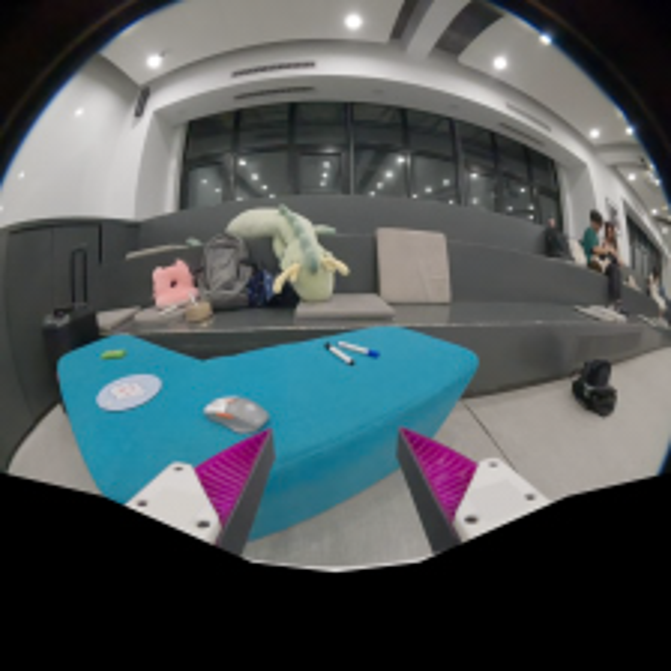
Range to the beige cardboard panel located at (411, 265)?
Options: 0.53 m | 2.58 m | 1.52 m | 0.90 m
1.52 m
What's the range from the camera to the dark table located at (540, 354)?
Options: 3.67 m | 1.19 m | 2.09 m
1.19 m
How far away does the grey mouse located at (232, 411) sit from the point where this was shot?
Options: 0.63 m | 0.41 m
0.41 m
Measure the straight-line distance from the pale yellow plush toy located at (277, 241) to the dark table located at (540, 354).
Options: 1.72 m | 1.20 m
1.72 m
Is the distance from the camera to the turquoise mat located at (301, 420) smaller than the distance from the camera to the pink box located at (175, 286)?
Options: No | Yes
Yes
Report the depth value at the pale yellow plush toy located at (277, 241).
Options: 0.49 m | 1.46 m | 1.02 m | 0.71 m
1.46 m
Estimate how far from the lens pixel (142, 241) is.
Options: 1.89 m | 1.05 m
1.89 m
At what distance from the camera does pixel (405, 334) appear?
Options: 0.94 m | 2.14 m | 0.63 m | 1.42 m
0.94 m
